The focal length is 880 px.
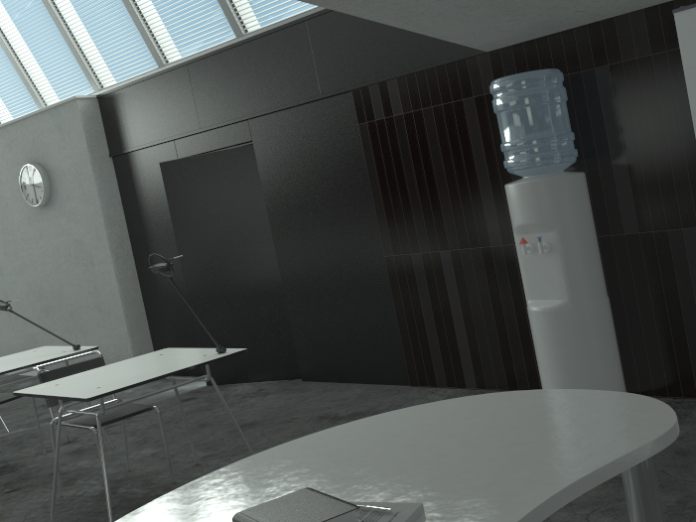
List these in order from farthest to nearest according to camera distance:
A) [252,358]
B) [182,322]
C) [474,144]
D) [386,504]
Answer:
[182,322]
[252,358]
[474,144]
[386,504]

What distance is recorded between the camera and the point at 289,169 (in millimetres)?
6245

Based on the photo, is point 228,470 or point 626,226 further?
point 626,226

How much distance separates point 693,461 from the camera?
145 inches

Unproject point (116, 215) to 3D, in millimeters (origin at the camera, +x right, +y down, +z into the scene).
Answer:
(-2034, -398, 7735)

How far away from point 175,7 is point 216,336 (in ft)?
8.36

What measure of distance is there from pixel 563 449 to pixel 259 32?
4.93 meters

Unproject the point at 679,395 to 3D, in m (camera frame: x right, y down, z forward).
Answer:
(1.72, 0.70, 4.59)

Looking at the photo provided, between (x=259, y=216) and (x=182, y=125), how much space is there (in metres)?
1.05

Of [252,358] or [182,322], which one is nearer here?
[252,358]

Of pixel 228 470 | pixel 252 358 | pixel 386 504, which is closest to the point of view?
pixel 386 504

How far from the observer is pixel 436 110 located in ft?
17.3

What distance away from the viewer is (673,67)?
14.0 ft

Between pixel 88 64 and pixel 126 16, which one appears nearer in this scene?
pixel 126 16

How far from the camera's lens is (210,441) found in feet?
17.4

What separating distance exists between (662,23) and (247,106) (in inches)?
122

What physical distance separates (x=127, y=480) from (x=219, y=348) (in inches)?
40.8

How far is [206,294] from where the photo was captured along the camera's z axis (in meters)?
6.90

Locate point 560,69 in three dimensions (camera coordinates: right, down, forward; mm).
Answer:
(1133, -1020, 4671)

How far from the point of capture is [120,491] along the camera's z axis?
4601 millimetres

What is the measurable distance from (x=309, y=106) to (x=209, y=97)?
3.42 feet

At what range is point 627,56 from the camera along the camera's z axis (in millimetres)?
4412

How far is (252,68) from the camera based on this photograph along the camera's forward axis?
629 centimetres
